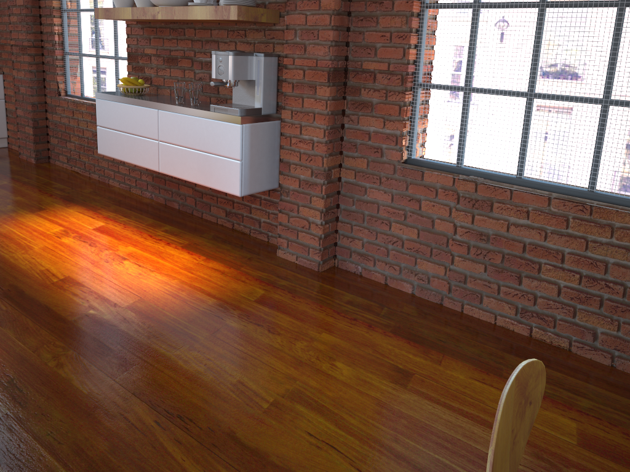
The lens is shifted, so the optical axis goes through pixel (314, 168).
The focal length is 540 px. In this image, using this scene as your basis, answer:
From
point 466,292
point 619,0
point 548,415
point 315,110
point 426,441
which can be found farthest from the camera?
point 315,110

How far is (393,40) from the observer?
2.77 m

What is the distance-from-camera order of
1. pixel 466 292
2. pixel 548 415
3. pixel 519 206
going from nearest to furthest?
pixel 548 415
pixel 519 206
pixel 466 292

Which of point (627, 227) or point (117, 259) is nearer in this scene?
point (627, 227)

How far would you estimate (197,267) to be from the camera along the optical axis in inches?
123

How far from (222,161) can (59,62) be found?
9.39 ft

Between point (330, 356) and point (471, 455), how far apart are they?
0.70m

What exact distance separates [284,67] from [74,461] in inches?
84.6

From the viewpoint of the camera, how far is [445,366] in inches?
88.8

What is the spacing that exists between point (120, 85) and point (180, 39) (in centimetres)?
55

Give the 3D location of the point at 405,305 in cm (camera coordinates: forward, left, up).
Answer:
(278, -47, -71)

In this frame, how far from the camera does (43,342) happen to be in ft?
7.54

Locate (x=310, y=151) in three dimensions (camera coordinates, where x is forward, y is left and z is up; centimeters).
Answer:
(307, 3, 9)

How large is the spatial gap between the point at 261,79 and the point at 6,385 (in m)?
1.98

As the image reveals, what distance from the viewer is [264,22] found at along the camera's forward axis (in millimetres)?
3184

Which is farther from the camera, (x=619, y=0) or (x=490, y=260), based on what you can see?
(x=490, y=260)

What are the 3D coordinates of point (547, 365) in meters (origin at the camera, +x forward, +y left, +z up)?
(2.30, -0.98, -0.84)

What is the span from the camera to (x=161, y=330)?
2434mm

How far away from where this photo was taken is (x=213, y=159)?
130 inches

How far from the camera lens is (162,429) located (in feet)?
5.95

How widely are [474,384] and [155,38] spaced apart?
3.24 meters

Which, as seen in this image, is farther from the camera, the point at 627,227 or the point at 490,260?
the point at 490,260

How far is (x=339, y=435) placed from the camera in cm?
183
